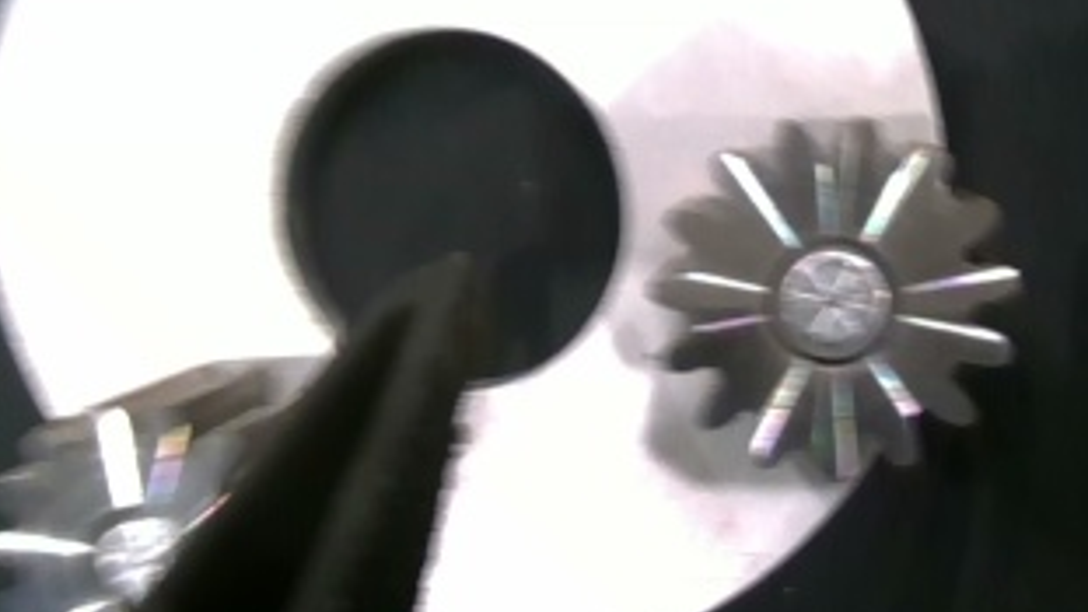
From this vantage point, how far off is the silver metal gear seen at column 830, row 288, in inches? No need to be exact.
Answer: 5
